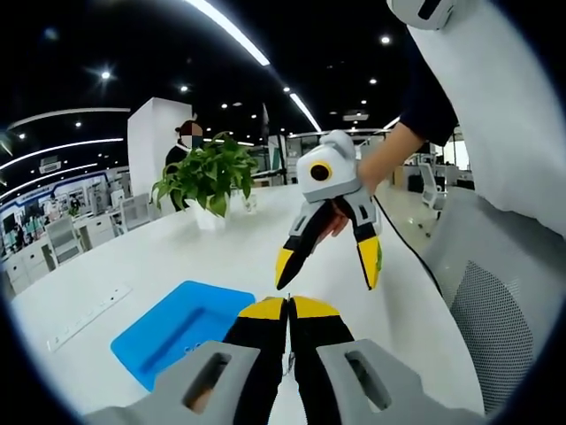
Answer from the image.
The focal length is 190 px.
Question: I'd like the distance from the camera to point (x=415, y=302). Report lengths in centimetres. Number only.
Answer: 20

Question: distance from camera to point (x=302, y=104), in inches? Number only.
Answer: 167

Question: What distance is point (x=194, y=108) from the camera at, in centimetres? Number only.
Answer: 341

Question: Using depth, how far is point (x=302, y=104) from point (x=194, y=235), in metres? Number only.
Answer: 4.70

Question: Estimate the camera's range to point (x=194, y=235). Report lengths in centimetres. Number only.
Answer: 61

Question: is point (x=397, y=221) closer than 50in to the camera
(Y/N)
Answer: N.

